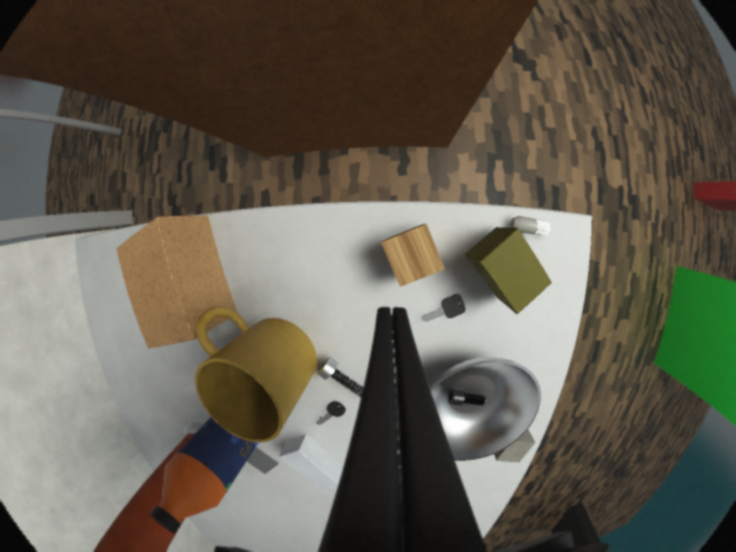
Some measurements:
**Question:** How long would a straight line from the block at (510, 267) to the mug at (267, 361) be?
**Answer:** Measured in 3D, the distance from the block at (510, 267) to the mug at (267, 361) is 0.199 m.

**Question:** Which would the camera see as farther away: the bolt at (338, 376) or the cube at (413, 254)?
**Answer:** Of the bolt at (338, 376) and the cube at (413, 254), the one farther from the camera is the bolt.

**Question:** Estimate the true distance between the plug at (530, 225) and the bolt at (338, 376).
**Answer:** The plug at (530, 225) and the bolt at (338, 376) are 0.232 m apart.

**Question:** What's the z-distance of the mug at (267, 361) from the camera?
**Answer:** Along the camera's viewing axis, the mug at (267, 361) is 0.192 m out.

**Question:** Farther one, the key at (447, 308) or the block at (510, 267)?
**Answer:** Comparing the block at (510, 267) and the key at (447, 308), the more distant object is the key.

